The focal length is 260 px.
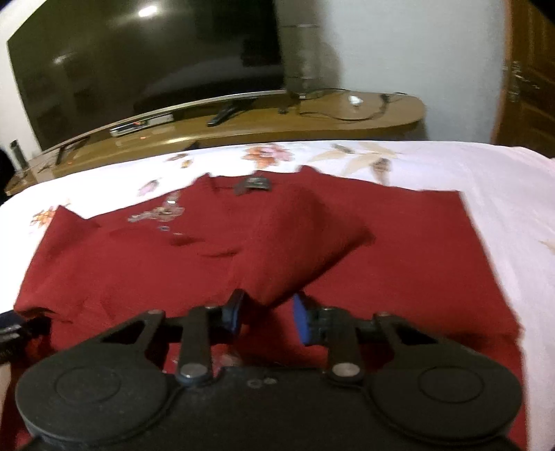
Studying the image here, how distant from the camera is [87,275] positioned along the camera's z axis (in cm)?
21.4

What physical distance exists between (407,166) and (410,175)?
0.075 ft

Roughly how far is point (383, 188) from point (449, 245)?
89mm

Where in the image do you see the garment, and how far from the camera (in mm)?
(399, 271), 179 mm

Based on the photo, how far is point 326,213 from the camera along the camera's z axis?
18.8 centimetres

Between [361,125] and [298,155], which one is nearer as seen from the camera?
[298,155]

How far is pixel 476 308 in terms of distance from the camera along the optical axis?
14.2 centimetres

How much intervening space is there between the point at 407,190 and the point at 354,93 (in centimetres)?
77.2

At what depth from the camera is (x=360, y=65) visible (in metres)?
0.802

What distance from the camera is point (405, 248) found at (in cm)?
19.3

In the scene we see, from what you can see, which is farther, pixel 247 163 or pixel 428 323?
pixel 247 163

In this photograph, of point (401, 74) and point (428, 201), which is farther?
point (401, 74)

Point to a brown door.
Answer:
[531, 76]

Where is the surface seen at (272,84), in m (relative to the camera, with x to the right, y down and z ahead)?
(0.004, -0.455, 0.688)

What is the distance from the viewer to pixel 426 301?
157 mm

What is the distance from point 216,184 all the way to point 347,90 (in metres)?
0.837

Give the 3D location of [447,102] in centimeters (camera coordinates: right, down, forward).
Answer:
(76.2, -57.5, 81.7)

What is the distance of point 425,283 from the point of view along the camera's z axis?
0.551 feet

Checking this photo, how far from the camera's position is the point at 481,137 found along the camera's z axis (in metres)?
0.875
